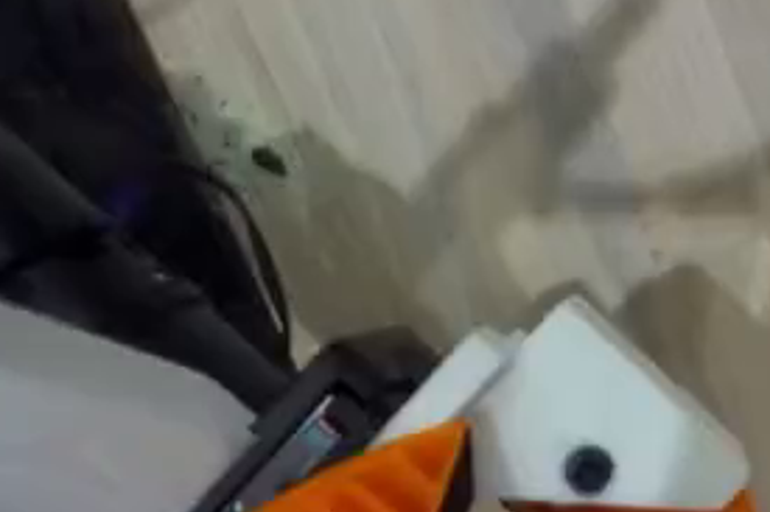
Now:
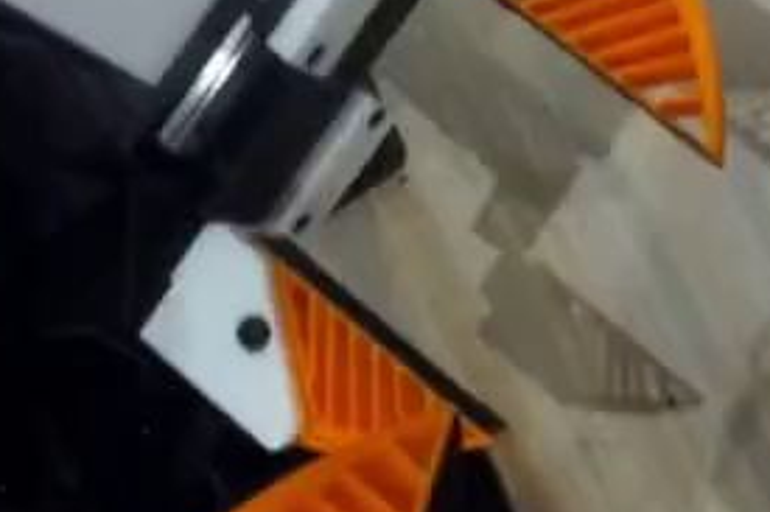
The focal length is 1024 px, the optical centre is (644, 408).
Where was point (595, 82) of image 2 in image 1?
hidden
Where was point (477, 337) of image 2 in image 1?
out of view
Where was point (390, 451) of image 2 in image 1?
on the gripper
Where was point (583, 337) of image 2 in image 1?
out of view
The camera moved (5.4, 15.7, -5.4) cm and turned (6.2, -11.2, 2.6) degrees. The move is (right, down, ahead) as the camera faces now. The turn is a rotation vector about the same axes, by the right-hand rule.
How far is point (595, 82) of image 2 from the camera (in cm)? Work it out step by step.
In image 1: hidden, so can't triangulate
Estimated depth ≈ 43.5 cm
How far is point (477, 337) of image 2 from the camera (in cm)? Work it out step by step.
In image 1: out of view, so can't triangulate
Estimated depth ≈ 46.8 cm
